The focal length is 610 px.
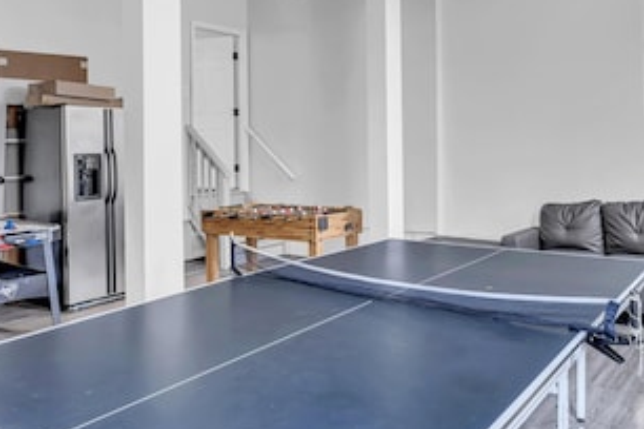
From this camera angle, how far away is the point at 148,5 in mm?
2758

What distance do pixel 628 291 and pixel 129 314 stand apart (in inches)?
68.2

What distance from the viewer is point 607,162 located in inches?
201

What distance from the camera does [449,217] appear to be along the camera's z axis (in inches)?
239

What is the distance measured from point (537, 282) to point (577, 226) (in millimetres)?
2619

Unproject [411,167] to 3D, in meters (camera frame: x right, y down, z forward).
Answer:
(0.91, -0.50, 6.19)

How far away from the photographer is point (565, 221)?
4849 mm

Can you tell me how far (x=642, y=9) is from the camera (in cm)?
477

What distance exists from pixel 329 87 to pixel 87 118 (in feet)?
9.06

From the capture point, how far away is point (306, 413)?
134cm

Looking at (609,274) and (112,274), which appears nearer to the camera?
(609,274)

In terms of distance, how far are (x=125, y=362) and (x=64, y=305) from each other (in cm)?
355

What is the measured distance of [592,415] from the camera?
2.94 m

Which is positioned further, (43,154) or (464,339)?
(43,154)

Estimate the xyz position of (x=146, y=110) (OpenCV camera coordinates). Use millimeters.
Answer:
(-804, -486, 2783)

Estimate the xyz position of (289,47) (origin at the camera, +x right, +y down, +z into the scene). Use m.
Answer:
(-0.37, -1.95, 6.94)

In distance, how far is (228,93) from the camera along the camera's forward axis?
7148 millimetres

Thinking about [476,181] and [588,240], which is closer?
[588,240]

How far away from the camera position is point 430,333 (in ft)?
6.05

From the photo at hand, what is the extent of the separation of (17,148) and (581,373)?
14.9ft

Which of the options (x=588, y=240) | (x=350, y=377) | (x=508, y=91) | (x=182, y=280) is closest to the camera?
(x=350, y=377)

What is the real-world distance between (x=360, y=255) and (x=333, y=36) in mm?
4140

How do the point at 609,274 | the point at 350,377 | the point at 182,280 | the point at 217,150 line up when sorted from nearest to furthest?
the point at 350,377
the point at 609,274
the point at 182,280
the point at 217,150
